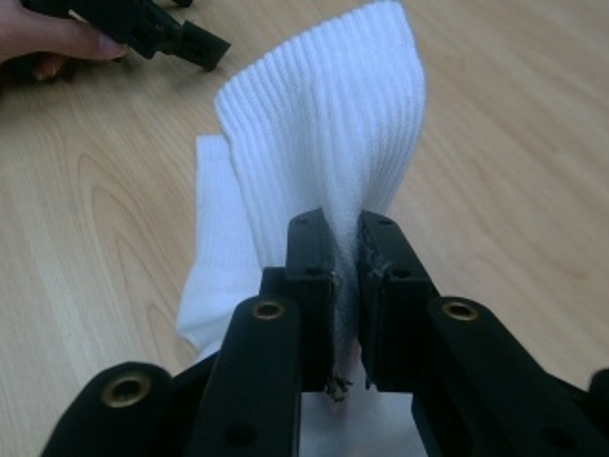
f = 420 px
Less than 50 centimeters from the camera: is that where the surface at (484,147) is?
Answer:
Yes
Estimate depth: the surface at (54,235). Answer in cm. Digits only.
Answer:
24.2
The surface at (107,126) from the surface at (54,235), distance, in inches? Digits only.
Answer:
3.3
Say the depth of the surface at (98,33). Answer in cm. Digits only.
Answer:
25.7
